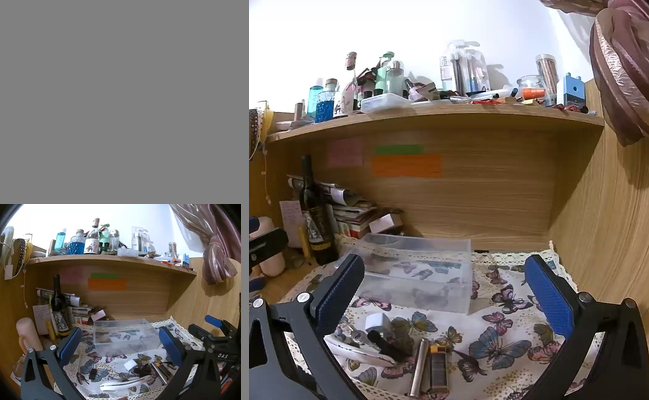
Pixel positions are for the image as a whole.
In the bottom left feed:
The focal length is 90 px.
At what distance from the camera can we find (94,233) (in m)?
0.258

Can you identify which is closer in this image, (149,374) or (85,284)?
(149,374)

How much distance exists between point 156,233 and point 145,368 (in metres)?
0.729

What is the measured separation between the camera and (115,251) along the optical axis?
0.282 m

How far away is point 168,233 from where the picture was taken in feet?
1.558

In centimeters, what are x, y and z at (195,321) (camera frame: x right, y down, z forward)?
(38.6, 10.6, 35.2)

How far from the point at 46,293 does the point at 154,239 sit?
0.681 m

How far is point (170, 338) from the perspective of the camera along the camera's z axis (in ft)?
0.268

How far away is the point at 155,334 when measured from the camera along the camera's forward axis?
0.358 metres

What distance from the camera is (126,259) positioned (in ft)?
0.873

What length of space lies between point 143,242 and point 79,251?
342mm

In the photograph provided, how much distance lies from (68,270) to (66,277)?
0.137 feet

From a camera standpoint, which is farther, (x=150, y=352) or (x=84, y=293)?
(x=84, y=293)

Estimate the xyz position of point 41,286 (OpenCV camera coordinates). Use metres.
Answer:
(-0.428, -0.083, 0.362)

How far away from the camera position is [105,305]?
1.717 feet

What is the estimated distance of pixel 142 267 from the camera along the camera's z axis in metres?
0.420

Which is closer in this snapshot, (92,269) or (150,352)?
(150,352)

